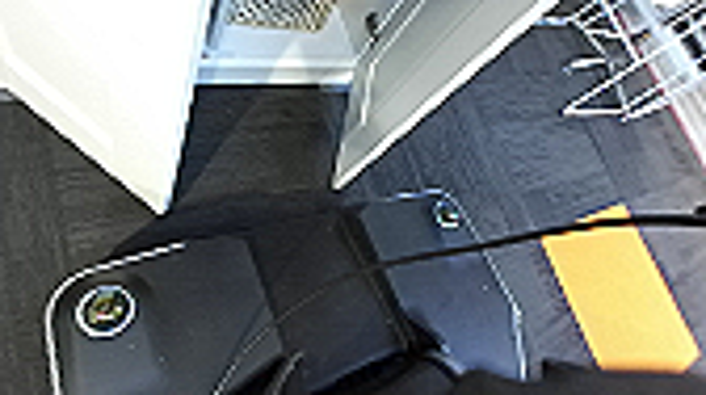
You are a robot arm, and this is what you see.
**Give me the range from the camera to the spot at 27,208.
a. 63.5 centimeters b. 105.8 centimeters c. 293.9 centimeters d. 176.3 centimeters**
a.

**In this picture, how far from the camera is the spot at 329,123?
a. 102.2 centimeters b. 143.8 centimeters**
a.

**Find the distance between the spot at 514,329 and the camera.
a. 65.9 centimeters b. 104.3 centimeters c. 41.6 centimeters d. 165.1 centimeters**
a.

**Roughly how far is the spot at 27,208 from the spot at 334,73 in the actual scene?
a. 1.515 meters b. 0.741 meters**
b.

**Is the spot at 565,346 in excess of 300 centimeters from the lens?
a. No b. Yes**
a.

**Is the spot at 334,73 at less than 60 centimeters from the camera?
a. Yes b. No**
b.

